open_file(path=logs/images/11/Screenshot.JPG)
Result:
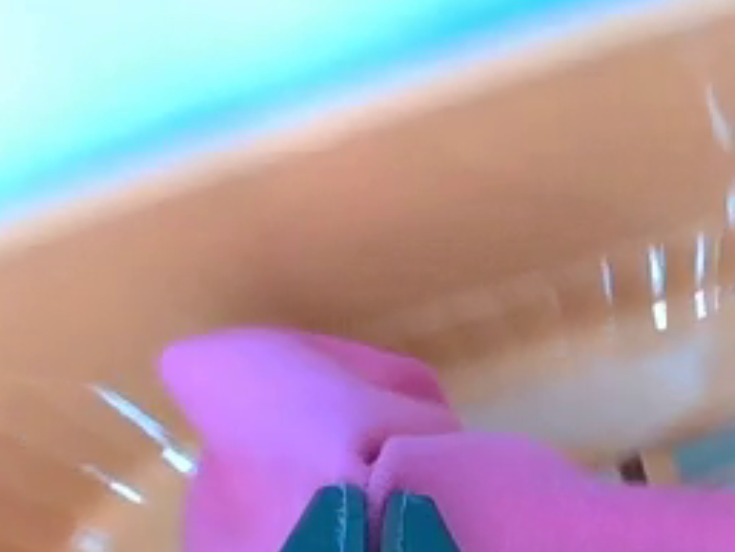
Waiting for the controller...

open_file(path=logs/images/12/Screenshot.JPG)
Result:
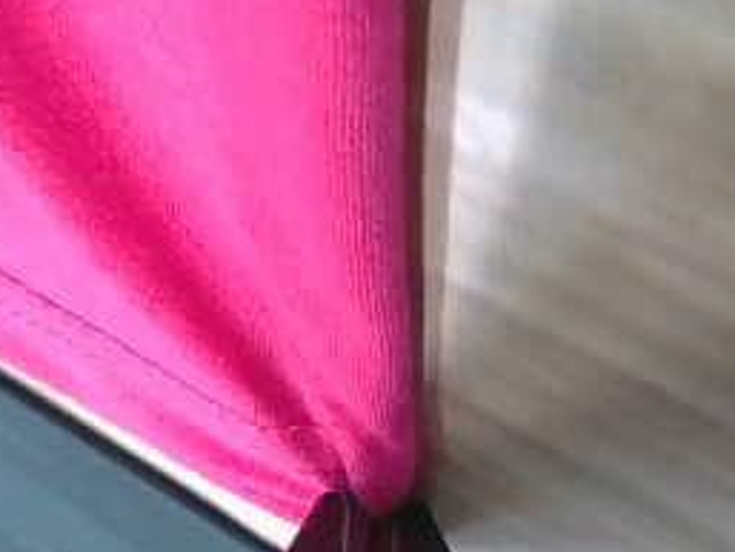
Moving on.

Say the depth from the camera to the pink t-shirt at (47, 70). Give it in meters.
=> approx. 0.121 metres
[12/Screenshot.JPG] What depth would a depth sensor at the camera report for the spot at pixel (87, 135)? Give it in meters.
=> approx. 0.125 metres
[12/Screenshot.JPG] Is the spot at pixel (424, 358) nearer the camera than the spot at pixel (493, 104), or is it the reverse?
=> the spot at pixel (493, 104)
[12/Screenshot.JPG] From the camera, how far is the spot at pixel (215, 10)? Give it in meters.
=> approx. 0.101 metres
